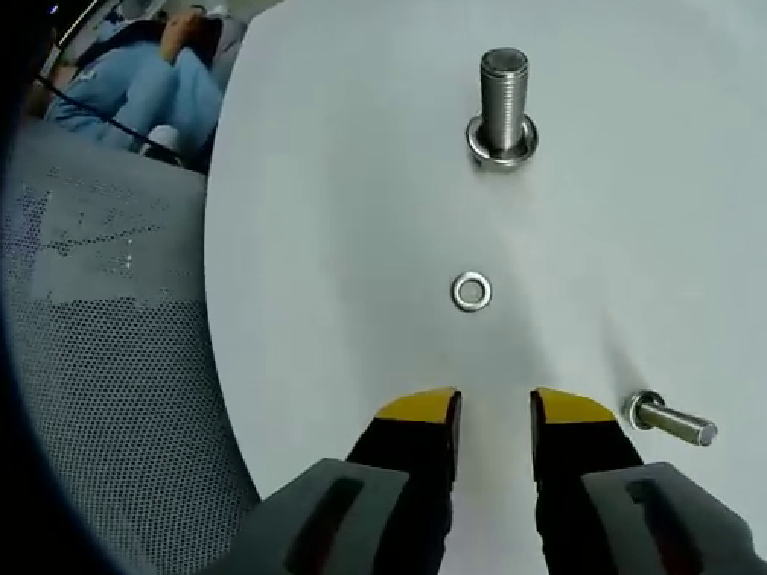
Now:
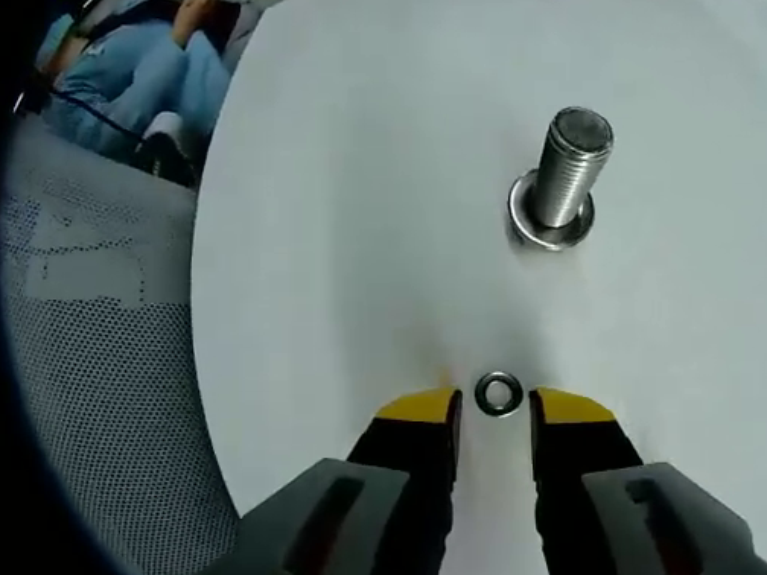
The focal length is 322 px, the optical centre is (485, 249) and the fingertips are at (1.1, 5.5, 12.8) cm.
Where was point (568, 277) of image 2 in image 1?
[523, 192]
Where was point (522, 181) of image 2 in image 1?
[476, 121]
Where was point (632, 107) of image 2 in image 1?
[590, 73]
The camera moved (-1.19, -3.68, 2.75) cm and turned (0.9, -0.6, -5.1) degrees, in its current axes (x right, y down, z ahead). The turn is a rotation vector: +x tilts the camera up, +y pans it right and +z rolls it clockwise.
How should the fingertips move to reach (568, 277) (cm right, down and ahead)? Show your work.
Same point in image 1: (523, 192)
Lens distortion: small
With the camera's turn undone = (523, 192) rotated by (-0.9, 0.6, 5.1) degrees = (531, 201)
Disparity in y = 201 - 277 = -76 px
Pixels from centre = 201 - 249 = -48 px
Depth = (focal length · move down - pixels from centre · move ahead) / disparity = (322 · (-3.68) - (-48) · 2.75) / (-76) = (-1184.96 - (-132)) / (-76) = -1052.96 / (-76) = 13.9 cm
Right of the camera = (x - centre x) · depth / focal length = (568 - 485) · 13.9 / 322 = 3.6 cm
Down from the camera = (y - centre y) · depth / focal length = (277 - 249) · 13.9 / 322 = 1.2 cm
Offset = (right, down, depth) - fingertips = (3.6, 1.2, 13.9) - (1.1, 5.5, 12.8) = (2.5, -4.3, 1.1) cm
Between the fingers? no
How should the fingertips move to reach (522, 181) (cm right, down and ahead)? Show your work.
Same point in image 1: (476, 121)
Lens distortion: too large to triangulate
Depth ≈ 13.4 cm
Right of the camera = (x - centre x) · depth / focal length = (522 - 485) · 13.4 / 322 = 1.5 cm
Down from the camera = (y - centre y) · depth / focal length = (181 - 249) · 13.4 / 322 = -2.8 cm
Offset = (right, down, depth) - fingertips = (1.5, -2.8, 13.4) - (1.1, 5.5, 12.8) = (0.4, -8.3, 0.6) cm
Between the fingers? no
